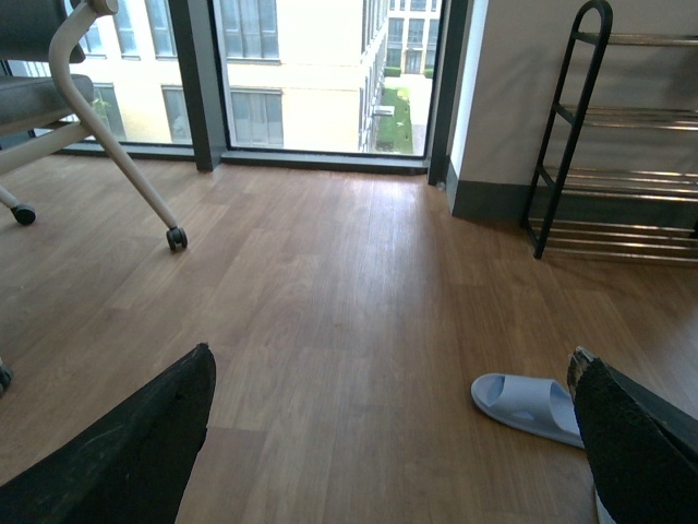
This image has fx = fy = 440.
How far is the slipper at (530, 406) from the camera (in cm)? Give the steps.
Physical size ≈ 8.1 cm
Edge pixels: (523, 430), (539, 378)
Apparent size = sqrt((539 - 523)^2 + (430 - 378)^2) = 54 px
Depth = focal length * physical size / apparent size = 440 * 8.1 / 54 = 66.0 cm
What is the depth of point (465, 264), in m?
1.056
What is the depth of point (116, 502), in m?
0.065
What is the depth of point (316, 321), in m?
0.881
